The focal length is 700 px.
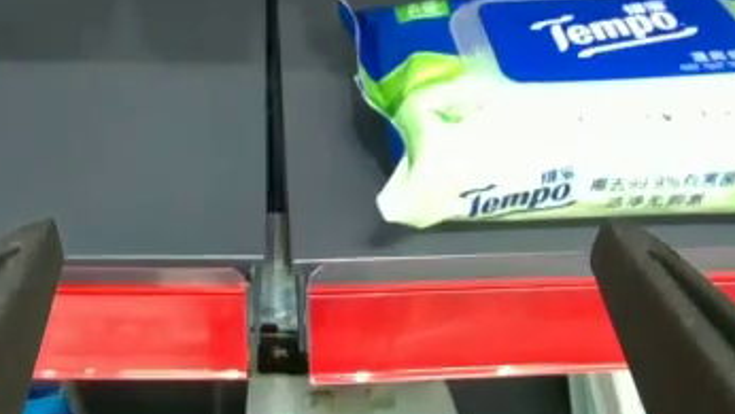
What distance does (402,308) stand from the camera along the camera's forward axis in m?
0.264

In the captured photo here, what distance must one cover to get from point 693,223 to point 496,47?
0.098 metres

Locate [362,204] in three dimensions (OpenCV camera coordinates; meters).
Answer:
(-0.003, -0.001, 0.280)

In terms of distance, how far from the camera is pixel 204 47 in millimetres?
348

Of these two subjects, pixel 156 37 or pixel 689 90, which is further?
pixel 156 37

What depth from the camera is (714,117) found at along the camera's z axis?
260 mm

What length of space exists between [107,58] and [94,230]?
0.383ft

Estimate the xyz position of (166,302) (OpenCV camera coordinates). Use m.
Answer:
(-0.074, 0.035, 0.249)

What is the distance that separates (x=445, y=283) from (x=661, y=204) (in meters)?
0.082

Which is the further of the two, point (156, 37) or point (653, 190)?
point (156, 37)

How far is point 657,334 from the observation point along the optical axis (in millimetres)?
116

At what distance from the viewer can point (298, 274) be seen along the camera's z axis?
256 millimetres

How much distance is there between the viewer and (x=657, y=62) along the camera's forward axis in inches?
10.84

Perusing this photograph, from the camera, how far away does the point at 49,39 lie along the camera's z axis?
343 mm

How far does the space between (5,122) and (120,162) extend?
0.061 metres

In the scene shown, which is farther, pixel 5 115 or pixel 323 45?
pixel 323 45

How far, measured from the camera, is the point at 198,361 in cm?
25.7
